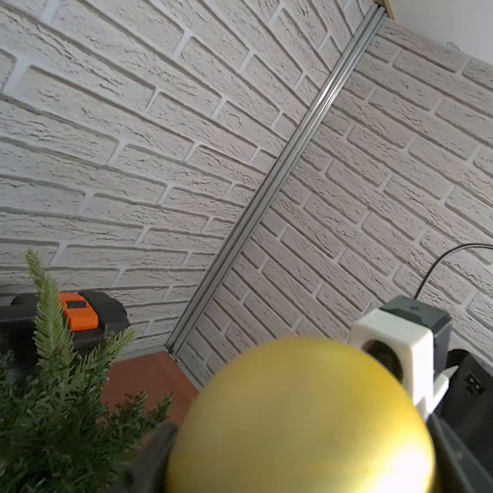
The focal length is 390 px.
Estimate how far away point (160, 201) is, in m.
0.735
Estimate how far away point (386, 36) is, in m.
0.907
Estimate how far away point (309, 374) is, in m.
0.084
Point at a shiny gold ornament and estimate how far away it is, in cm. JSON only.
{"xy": [303, 445], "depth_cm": 7.3}
